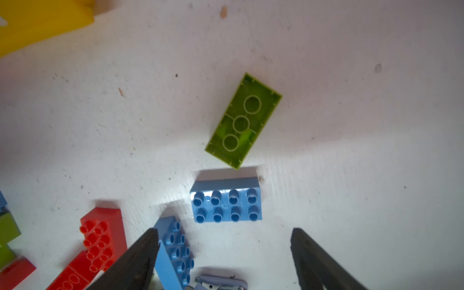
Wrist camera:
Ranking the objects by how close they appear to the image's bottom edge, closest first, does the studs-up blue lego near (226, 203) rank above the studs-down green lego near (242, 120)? yes
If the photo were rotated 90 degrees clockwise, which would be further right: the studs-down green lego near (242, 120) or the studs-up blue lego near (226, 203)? the studs-down green lego
